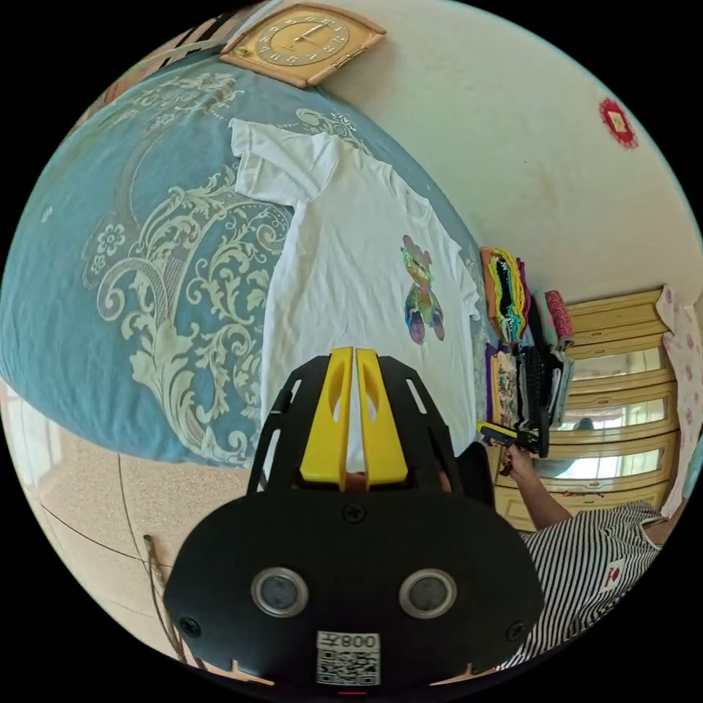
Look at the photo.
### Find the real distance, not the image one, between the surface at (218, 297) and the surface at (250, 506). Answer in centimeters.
23.8 centimeters

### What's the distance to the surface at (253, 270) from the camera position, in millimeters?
238 millimeters

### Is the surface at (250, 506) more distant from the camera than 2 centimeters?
yes

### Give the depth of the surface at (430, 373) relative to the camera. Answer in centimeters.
47.4 centimeters

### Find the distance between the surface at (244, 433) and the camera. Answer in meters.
0.208 meters

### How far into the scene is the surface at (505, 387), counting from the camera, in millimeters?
865 millimeters

